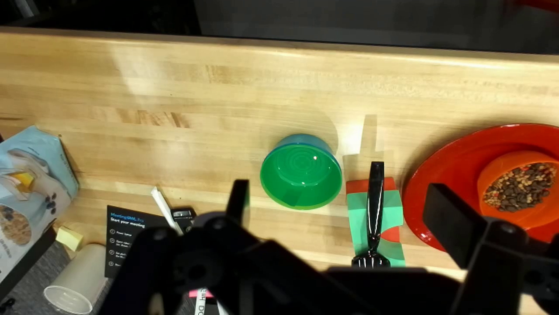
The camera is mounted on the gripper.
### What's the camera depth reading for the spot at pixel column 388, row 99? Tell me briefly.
44 centimeters, roughly.

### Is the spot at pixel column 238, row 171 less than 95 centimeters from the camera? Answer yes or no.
Yes.

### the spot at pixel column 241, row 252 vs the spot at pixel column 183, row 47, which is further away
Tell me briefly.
The spot at pixel column 183, row 47.

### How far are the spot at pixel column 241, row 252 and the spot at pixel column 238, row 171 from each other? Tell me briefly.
I get 45 centimeters.

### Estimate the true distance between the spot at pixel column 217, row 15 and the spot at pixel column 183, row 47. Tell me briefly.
roughly 109 centimeters

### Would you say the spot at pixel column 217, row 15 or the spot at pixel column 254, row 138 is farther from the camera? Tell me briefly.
The spot at pixel column 217, row 15 is more distant.

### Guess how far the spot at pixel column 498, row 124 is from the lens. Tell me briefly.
Roughly 43 centimeters from the viewpoint.

